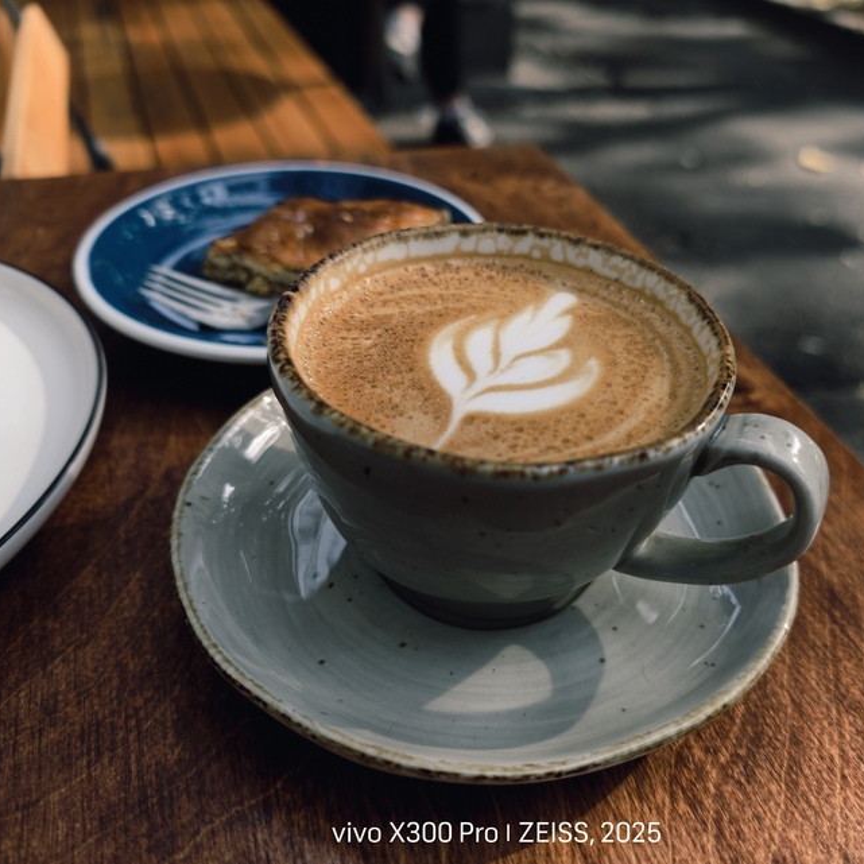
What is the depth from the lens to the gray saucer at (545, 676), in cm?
21.6
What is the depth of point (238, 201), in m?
0.303
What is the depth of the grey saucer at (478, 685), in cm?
21.6
